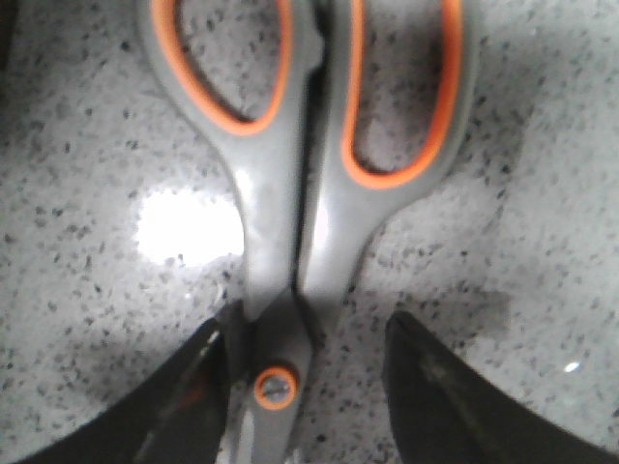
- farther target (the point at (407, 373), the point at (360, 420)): the point at (360, 420)
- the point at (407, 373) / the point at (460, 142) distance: 5.4 cm
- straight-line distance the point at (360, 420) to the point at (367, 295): 3.5 cm
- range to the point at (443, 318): 12.7 cm
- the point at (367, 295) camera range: 12.6 cm
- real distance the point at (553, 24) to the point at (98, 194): 12.3 cm
